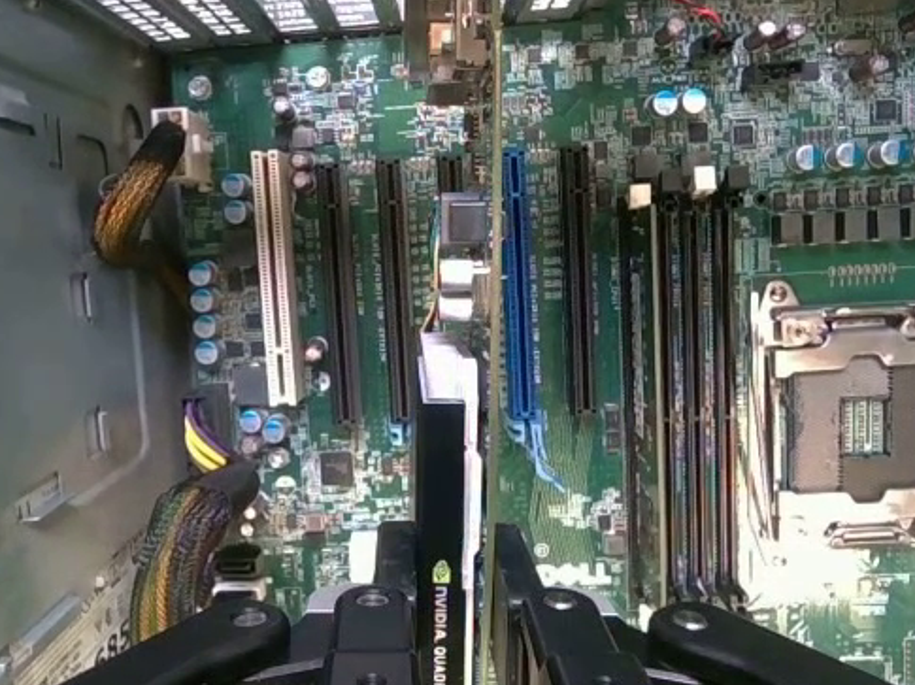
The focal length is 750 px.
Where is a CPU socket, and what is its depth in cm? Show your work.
Pixel: (868, 393)
Edges: (862, 307), (869, 546)
Size in pixels = √((869 - 862)² + (546 - 307)²) = 239 px
True size ≈ 8.3 cm
Distance = focal length × true size / size in pixels = 750 × 8.3 / 239 = 26.0 cm
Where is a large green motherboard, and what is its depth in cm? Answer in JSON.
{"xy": [704, 470], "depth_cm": 25.7}
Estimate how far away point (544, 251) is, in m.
0.253
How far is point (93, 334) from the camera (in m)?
0.211
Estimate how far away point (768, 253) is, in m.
0.249
